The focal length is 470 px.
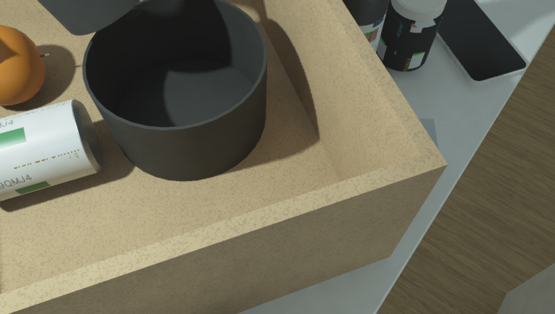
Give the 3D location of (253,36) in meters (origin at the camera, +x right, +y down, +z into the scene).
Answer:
(-0.024, -0.121, 0.472)

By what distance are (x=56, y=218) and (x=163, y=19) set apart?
23.0 cm

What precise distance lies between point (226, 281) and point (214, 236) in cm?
7.3

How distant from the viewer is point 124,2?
0.399 meters

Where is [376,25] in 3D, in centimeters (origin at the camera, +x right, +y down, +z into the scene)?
(9.3, -12.4, 44.1)

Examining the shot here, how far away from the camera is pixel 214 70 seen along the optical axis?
0.547 m

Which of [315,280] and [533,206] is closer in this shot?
[315,280]

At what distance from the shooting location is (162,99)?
20.64 inches

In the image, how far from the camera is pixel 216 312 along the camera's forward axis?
15.11 inches

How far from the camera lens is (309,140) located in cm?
50.2

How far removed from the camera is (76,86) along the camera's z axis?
0.538 m

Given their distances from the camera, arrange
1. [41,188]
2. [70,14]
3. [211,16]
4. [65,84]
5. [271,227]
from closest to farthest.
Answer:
1. [271,227]
2. [70,14]
3. [41,188]
4. [211,16]
5. [65,84]

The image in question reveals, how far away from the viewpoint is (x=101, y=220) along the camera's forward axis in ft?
1.483

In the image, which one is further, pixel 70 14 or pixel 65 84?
pixel 65 84

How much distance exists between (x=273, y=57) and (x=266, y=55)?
0.423 ft

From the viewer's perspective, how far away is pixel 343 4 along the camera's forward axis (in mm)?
369

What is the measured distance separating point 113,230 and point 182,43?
222 millimetres

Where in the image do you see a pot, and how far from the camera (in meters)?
(180,86), 0.534 meters
